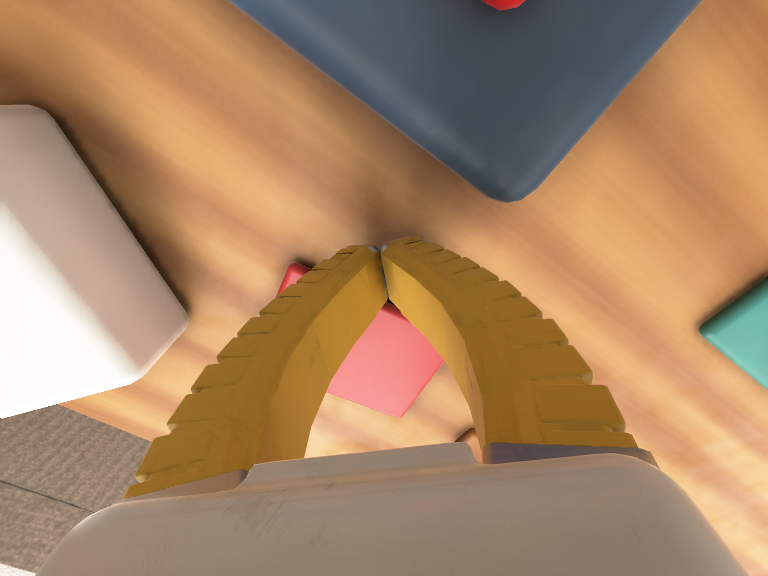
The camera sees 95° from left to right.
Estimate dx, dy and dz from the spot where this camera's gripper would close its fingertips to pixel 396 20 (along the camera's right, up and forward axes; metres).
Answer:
(0.003, 0.063, -0.074)

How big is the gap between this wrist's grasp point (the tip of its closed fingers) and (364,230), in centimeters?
2.6

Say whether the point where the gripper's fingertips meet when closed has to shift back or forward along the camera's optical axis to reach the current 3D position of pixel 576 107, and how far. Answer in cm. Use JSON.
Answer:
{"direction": "back", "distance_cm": 6.5}

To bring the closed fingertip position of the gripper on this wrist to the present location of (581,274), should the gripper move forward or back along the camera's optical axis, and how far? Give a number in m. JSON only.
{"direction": "forward", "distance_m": 0.021}

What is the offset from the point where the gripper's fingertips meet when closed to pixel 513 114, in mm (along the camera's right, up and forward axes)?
(38, 43, -64)

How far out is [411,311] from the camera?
0.142 metres

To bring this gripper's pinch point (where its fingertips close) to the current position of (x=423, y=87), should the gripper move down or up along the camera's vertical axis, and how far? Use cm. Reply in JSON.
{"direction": "up", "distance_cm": 4.9}

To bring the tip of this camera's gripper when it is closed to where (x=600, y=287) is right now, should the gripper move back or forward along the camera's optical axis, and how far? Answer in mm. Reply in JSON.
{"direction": "forward", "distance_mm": 25}

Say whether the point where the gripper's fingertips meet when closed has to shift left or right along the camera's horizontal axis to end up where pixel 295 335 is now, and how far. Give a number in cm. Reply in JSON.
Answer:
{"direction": "left", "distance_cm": 2.7}

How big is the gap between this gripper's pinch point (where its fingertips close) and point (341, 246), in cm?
3.0

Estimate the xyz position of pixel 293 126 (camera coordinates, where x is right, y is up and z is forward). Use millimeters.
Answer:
(-40, 72, 157)

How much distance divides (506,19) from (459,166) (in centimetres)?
3.9

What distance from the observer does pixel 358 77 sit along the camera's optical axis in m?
0.103

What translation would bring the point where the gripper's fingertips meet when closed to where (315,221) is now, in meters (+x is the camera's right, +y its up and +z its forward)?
(-0.035, 0.025, 0.009)

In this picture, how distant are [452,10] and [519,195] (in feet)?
0.186

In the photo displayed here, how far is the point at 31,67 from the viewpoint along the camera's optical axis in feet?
0.483

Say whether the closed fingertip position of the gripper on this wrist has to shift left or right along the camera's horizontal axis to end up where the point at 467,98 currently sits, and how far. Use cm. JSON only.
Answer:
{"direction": "right", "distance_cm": 2.4}

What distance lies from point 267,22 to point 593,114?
0.099m

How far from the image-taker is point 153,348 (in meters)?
0.169

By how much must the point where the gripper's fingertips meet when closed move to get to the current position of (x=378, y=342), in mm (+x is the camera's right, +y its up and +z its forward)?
(-3, -40, 34)
